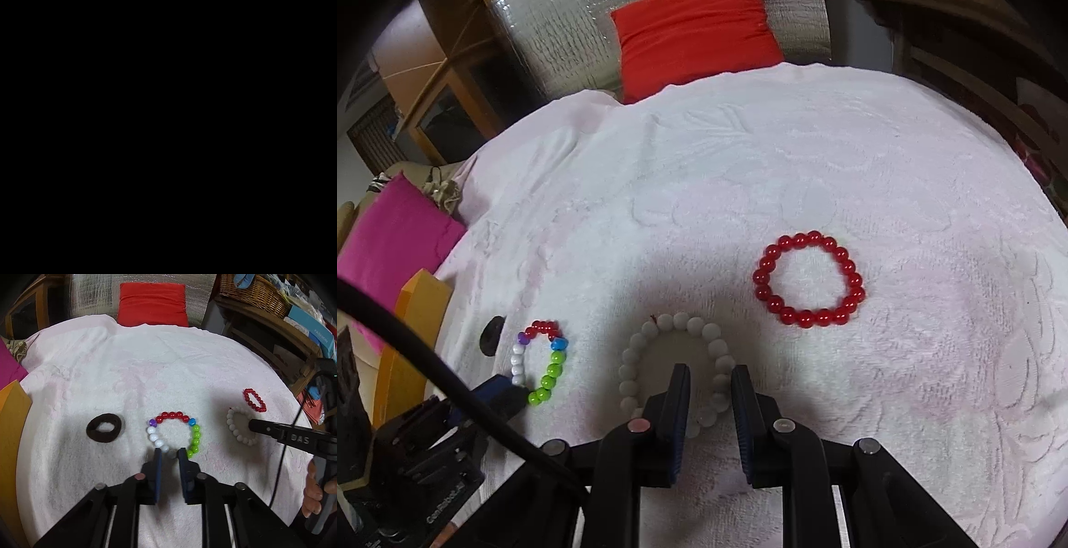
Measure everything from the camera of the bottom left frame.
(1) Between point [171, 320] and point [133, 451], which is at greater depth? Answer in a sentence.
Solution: Point [171, 320] is further away.
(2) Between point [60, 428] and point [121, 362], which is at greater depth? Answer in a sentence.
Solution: Point [121, 362] is further away.
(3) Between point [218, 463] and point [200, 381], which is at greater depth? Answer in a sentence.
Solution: Point [200, 381] is further away.
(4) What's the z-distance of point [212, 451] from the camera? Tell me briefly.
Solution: Close to 5.8 inches.
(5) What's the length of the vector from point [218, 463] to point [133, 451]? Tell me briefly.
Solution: Looks like 4.0 inches.
